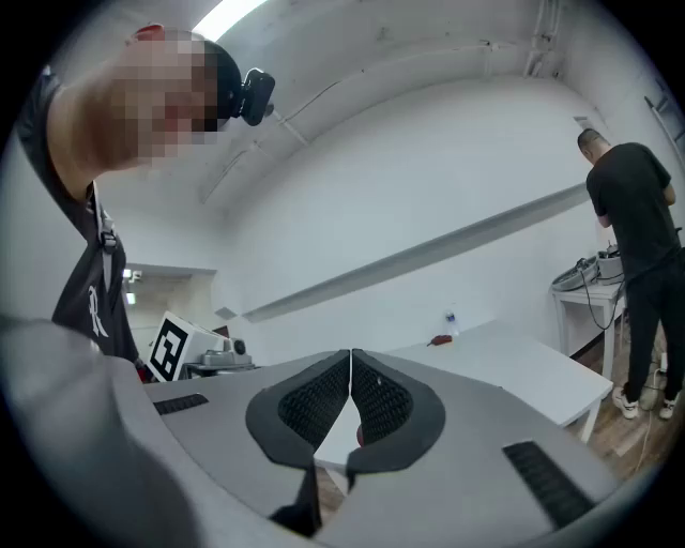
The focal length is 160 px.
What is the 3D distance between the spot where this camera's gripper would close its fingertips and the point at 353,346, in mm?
1293

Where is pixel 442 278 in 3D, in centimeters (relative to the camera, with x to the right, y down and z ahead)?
(67.3, 6.1, 102.9)

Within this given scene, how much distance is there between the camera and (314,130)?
4.585 ft

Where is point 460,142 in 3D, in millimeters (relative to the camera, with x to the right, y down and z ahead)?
(901, -1000, 911)

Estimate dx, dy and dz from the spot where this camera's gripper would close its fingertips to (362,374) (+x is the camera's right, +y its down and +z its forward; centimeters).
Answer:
(1.7, 0.8, -2.1)

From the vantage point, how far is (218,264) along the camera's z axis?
1.661 metres

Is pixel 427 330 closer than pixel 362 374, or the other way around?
pixel 362 374

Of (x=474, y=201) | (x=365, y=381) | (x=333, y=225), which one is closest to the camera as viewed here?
(x=365, y=381)

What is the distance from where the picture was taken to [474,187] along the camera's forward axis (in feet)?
2.866

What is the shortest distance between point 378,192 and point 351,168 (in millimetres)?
361

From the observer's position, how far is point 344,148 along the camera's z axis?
1319 mm

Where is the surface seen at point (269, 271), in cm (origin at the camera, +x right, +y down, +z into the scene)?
(-76.0, 1.2, 151.4)

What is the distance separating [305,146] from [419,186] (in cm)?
135.1

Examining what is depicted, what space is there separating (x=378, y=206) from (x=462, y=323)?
1.037 m

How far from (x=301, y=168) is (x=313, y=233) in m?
0.793

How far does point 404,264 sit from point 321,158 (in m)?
1.282

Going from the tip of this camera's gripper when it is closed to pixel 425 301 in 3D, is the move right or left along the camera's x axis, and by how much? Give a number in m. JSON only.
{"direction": "right", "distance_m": 0.572}

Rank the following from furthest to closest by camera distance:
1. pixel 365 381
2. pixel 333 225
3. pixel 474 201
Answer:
1. pixel 333 225
2. pixel 474 201
3. pixel 365 381

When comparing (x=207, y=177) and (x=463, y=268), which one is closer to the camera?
(x=463, y=268)

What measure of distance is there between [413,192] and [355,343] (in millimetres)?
1245

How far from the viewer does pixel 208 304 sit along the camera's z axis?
207.5 cm

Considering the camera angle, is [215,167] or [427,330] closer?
[427,330]

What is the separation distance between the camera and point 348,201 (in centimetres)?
124.6

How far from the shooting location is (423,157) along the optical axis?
1.030m

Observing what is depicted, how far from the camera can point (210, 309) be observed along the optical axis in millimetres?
2032

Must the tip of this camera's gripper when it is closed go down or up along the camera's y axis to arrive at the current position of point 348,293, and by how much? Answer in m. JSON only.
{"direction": "down", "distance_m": 0.142}

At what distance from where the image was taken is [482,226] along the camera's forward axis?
0.905 metres
